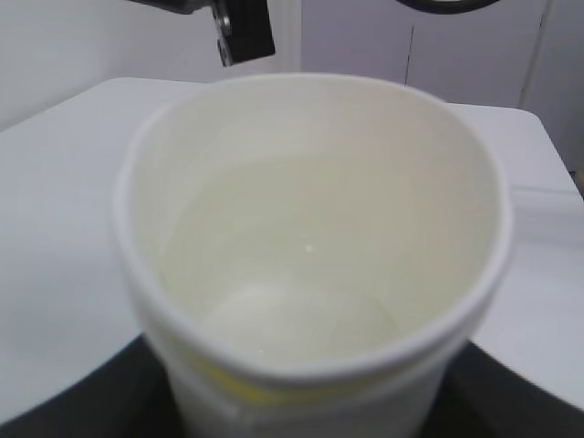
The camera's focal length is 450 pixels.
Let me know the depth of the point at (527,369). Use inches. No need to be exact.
9
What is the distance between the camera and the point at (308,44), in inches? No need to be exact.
52
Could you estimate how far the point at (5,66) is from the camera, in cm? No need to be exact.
50
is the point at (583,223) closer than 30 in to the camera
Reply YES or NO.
YES.
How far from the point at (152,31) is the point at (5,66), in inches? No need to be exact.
10
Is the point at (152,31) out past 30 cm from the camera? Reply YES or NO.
YES.
